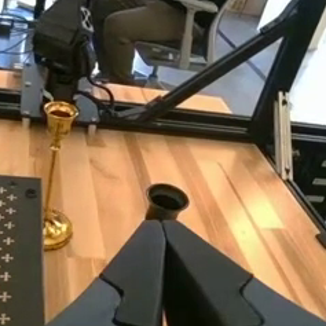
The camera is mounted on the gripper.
Operator: What's the depth of pixel (4, 92) in this frame (cm)? Round it.
Robot: 77 cm.
Operator: i need the depth for pixel (31, 211)
[cm] Round it.
Robot: 35 cm.
Operator: Which is nearer in depth, pixel (240, 53) or pixel (139, 271)?
Robot: Pixel (139, 271).
Operator: depth from camera for pixel (294, 286)
[cm] Round it.
Robot: 57 cm.
